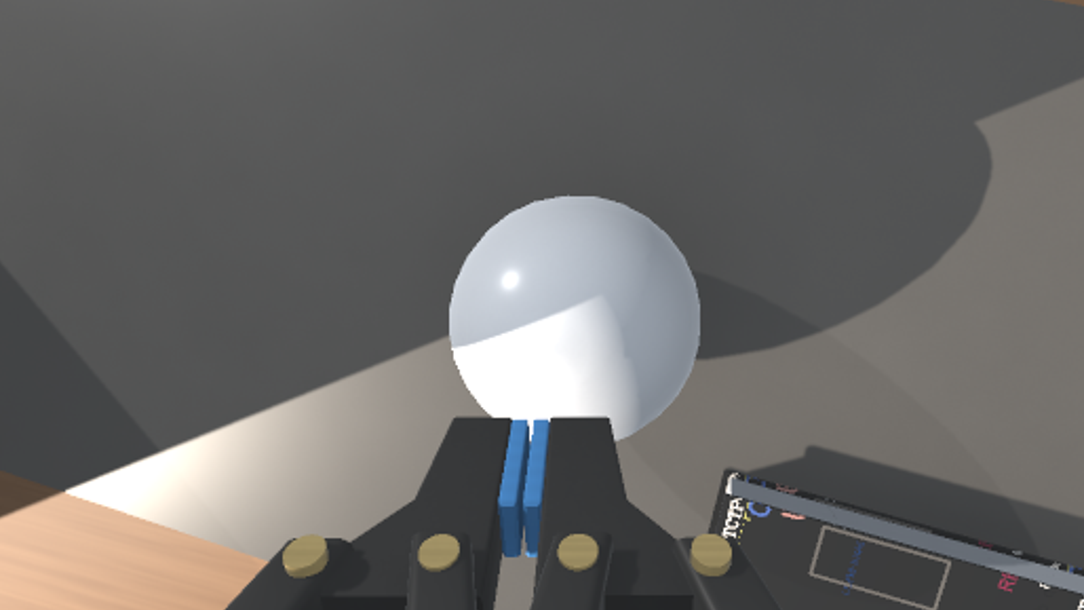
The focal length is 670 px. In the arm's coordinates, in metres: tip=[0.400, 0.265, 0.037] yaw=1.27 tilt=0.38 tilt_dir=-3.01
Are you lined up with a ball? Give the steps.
Ball: pixel (576, 315)
Going straight down, the gripper lands at: (567, 392)
Error right in the picture: about 0.002 m
Error up in the picture: about 0.015 m
Picture right, in the arm's axes = (cos(yaw), sin(yaw)) = (cos(1.27), sin(1.27)) = (0.296, 0.955)
Picture up, in the arm's axes = (-sin(yaw), cos(yaw)) = (-0.955, 0.296)
Move = error right * picture right + error up * picture up = 0.002 * (0.296, 0.955) + 0.015 * (-0.955, 0.296) = (-0.014, 0.006) m
Target = tip + move = (0.400, 0.265) + (-0.014, 0.006) = (0.386, 0.271) m
Distance to move = sqrt((-0.014)^2 + 0.006^2) = 0.015 m
Lined up (within 0.02 m)? 0.015 < 0.02, so yes
